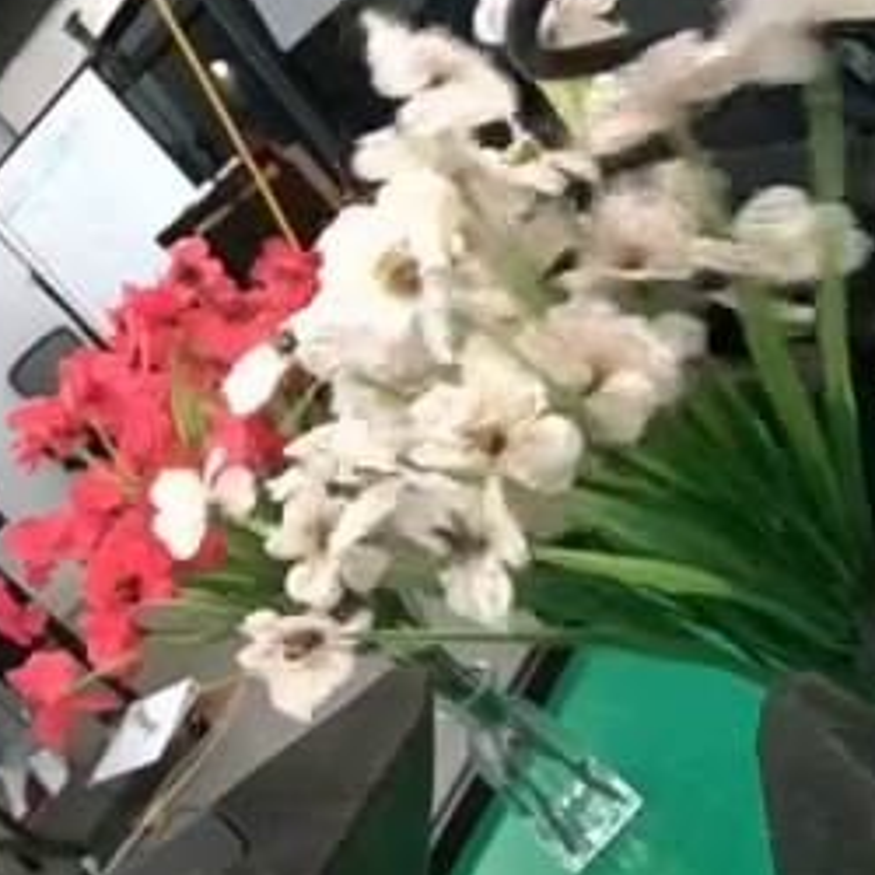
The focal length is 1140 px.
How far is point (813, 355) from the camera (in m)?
0.283
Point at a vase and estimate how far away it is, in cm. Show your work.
Pixel: (565, 792)
Opposite edges: (485, 778), (547, 716)
Span in pixels = sqrt((547 - 485)^2 + (778 - 716)^2) = 88 px
True span: about 4.4 cm
Distance = focal length * true span / span in pixels = 1140 * 4.4 / 88 = 57.0 cm
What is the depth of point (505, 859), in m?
0.628
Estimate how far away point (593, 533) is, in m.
0.313
